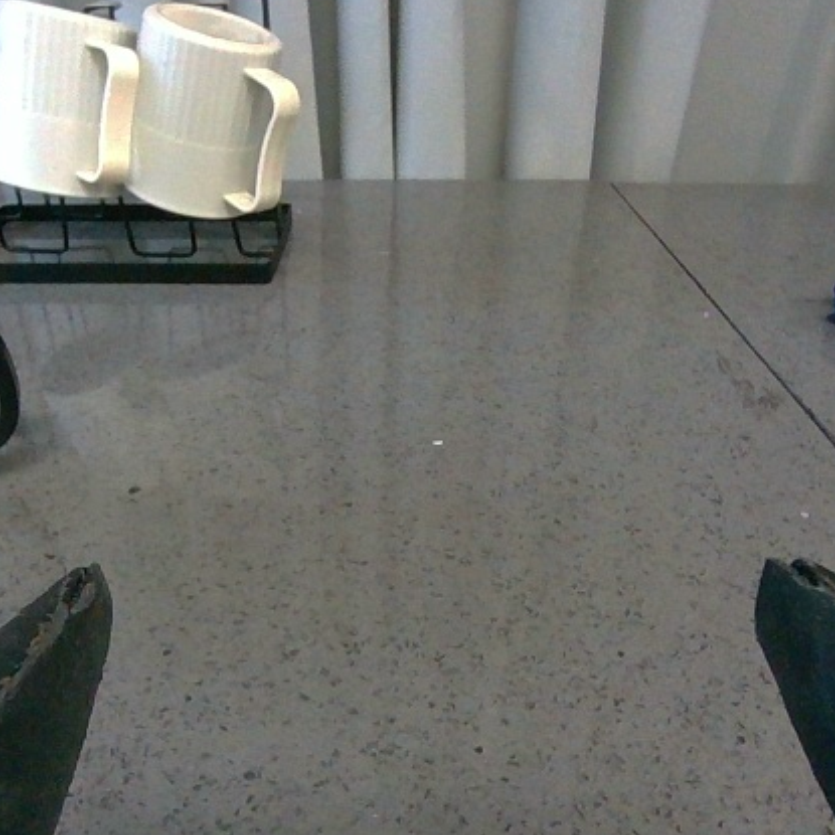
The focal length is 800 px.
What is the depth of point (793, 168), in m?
0.74
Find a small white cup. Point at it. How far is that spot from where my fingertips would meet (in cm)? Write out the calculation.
Where the fingertips would meet: at (408, 582), depth ≈ 10.0 cm
Small white cup: at (65, 71), depth ≈ 43.1 cm
Forward = object depth - fingertip depth = 43.1 - 10.0 = 33.1 cm
Right of the fingertips ≈ -15.9 cm
Down from the fingertips ≈ -20.2 cm
Straight-line distance = sqrt(forward^2 + right^2 + down^2) = sqrt(33.1^2 + (-15.9)^2 + (-20.2)^2) = 41.9 cm
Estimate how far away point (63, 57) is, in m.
0.43
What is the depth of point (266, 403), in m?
0.37
